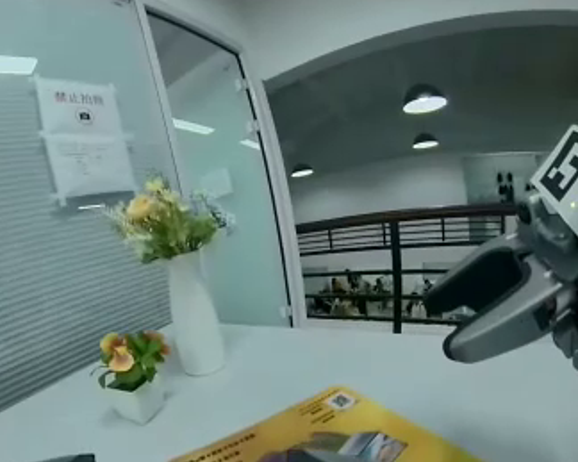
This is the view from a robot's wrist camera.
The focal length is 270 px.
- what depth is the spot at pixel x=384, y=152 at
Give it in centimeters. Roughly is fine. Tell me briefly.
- The z-distance from the camera to the spot at pixel x=384, y=152 is 558 cm.
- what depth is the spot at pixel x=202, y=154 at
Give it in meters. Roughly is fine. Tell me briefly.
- The range from the camera to the spot at pixel x=202, y=154 is 1.97 m.
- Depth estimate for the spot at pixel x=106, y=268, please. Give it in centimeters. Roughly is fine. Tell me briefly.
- In camera coordinates, the spot at pixel x=106, y=268 has a depth of 76 cm.
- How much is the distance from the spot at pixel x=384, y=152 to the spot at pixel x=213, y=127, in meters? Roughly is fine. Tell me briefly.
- Going straight from the spot at pixel x=384, y=152 to the spot at pixel x=213, y=127 covers 4.38 m.
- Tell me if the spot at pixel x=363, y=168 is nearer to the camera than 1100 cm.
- Yes
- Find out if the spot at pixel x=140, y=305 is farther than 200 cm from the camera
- No
